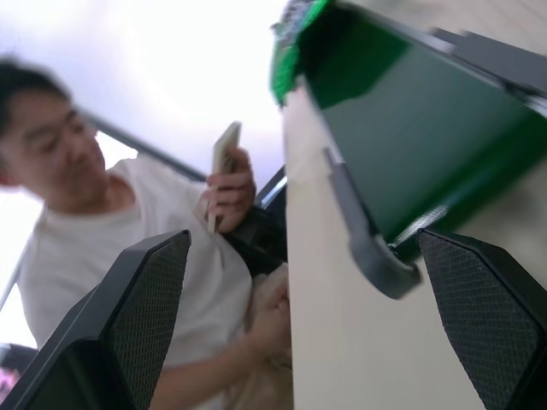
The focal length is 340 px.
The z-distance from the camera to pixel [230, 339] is 684 millimetres.
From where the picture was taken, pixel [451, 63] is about 164 millimetres away.
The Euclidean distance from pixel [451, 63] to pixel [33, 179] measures 614 millimetres.
